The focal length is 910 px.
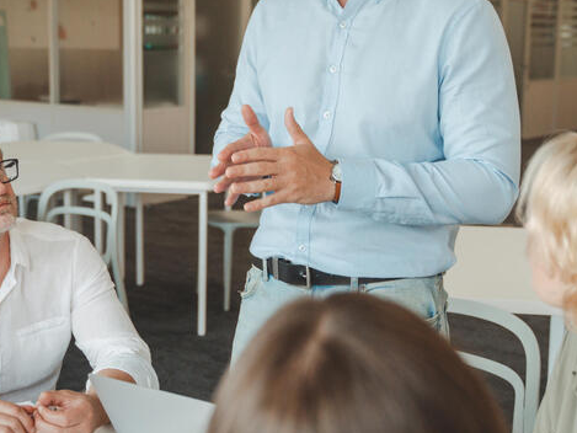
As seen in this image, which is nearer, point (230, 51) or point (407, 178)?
point (407, 178)

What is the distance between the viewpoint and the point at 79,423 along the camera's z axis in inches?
60.1

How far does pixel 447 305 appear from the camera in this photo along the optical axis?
1.95m

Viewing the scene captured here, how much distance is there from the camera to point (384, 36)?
5.57 feet

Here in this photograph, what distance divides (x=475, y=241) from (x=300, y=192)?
6.27 ft

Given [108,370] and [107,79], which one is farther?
[107,79]

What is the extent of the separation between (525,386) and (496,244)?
941 mm

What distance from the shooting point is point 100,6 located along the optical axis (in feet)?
25.7

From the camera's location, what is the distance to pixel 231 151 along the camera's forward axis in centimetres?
152

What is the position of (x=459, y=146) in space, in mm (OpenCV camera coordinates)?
(301, -124, 1643)

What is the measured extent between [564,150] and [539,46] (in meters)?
12.8

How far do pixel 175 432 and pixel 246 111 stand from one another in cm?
58

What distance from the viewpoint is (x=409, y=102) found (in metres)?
1.68

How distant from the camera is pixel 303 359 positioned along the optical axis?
52 cm

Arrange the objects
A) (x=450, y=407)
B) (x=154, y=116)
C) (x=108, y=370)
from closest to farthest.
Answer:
(x=450, y=407) < (x=108, y=370) < (x=154, y=116)

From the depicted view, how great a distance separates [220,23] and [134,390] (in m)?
7.40

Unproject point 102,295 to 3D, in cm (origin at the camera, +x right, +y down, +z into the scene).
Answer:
(-40, 17, 197)

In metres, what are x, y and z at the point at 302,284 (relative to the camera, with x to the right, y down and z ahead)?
(0.02, 0.13, 1.74)

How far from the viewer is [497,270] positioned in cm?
289

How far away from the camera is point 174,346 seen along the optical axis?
4.37m

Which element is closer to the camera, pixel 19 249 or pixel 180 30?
pixel 19 249

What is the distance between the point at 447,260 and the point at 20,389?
93cm

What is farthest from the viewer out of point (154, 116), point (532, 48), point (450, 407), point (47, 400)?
point (532, 48)
